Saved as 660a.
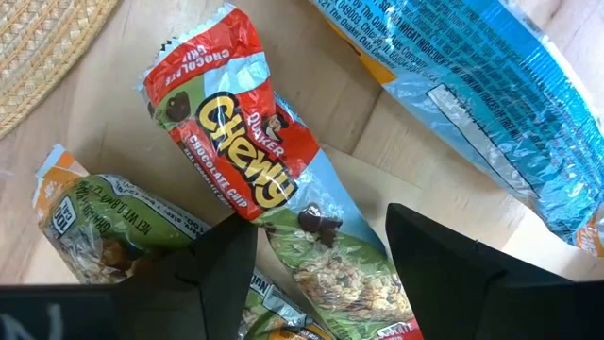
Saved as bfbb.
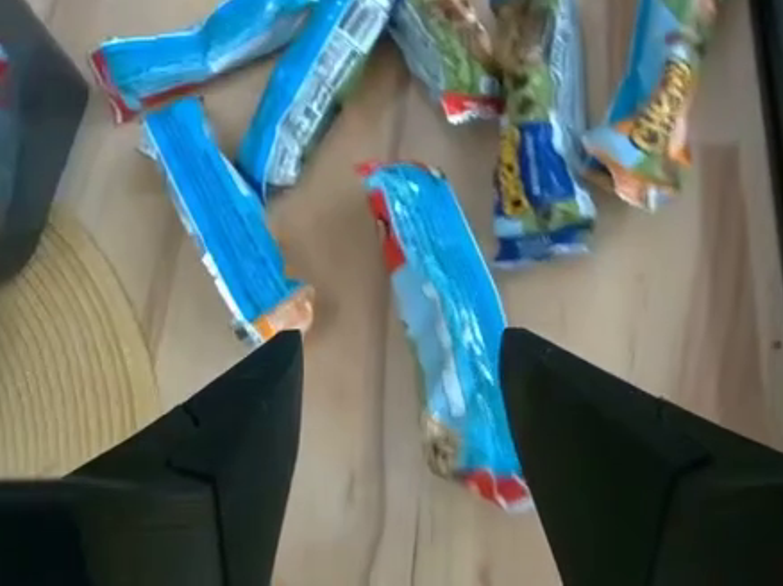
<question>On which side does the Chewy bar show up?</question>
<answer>left</answer>
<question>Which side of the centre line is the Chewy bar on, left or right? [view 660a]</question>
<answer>right</answer>
